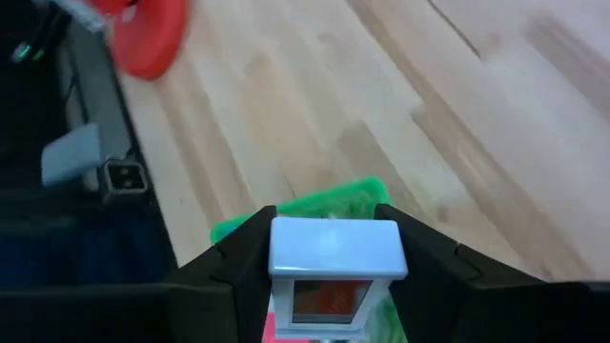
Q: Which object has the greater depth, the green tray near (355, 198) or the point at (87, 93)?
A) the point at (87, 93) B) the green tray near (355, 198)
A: A
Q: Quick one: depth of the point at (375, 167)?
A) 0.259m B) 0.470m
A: A
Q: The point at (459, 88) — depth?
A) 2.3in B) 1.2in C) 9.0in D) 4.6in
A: C
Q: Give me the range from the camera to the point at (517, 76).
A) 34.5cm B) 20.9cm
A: B
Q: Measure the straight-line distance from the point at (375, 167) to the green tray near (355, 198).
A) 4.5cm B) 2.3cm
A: A
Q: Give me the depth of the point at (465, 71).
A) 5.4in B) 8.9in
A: B
